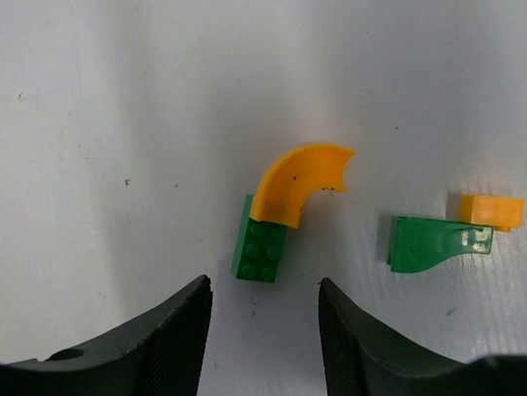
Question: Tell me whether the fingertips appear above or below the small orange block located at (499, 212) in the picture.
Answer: below

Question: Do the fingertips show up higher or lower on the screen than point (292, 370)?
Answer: higher

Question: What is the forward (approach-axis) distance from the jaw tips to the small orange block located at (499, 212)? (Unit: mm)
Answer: 7

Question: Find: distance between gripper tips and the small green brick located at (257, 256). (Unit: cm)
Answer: 1.2

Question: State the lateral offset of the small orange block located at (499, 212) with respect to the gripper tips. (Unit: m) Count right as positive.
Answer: 0.079

